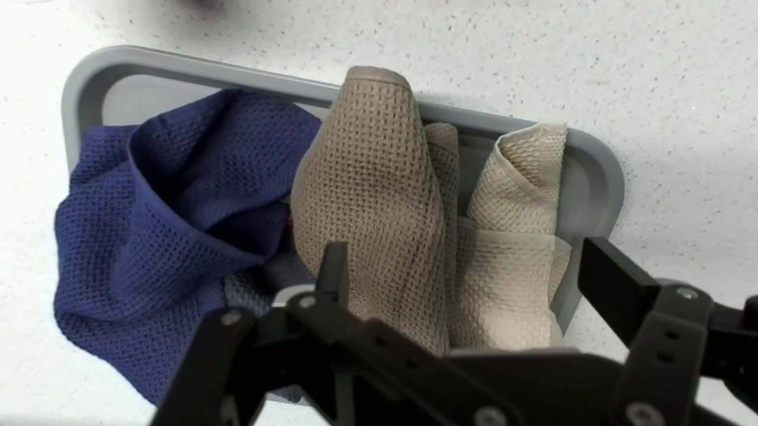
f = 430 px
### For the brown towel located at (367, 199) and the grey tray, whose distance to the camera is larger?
The grey tray.

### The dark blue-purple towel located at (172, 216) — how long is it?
206mm.

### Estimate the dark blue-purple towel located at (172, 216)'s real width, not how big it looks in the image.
143mm.

